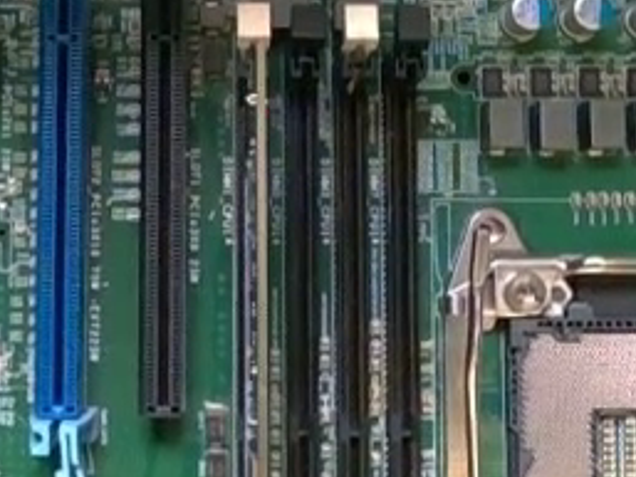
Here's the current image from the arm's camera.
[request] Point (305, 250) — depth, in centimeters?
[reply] 20.3 centimeters
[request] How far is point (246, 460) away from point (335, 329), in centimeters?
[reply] 3.2 centimeters
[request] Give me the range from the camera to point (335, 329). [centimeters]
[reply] 20.3 centimeters
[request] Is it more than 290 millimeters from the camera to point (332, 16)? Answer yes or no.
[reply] no
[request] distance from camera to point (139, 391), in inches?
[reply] 7.7 inches
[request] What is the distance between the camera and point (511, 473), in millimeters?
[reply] 206 millimeters
